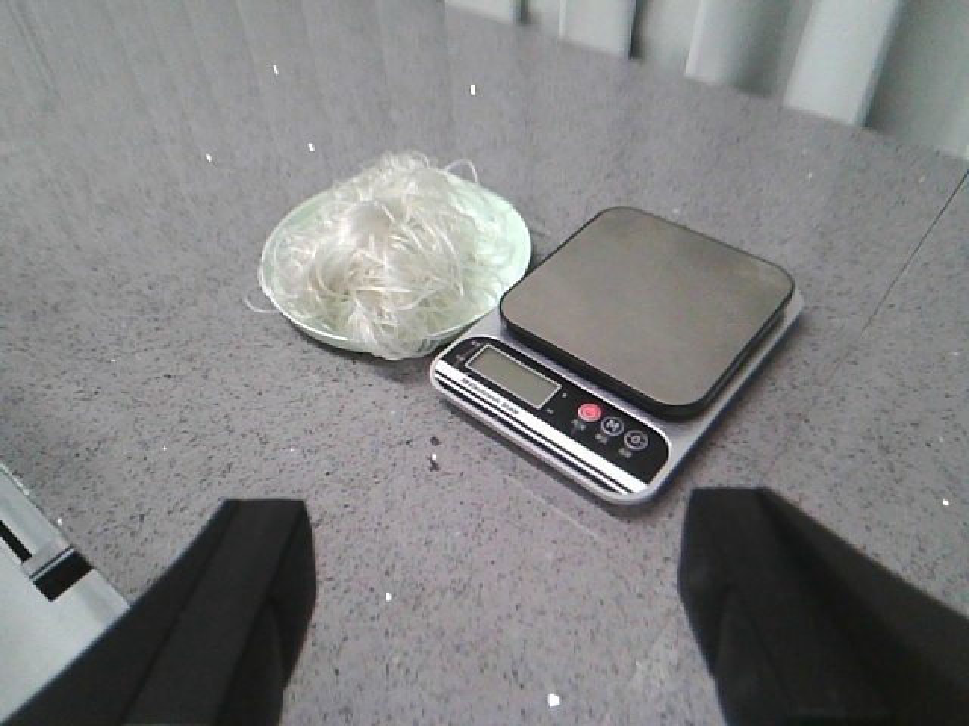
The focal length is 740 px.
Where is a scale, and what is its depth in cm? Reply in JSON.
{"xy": [607, 362], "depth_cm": 41.0}
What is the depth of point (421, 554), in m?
0.37
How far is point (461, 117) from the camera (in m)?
0.68
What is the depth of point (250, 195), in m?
0.60
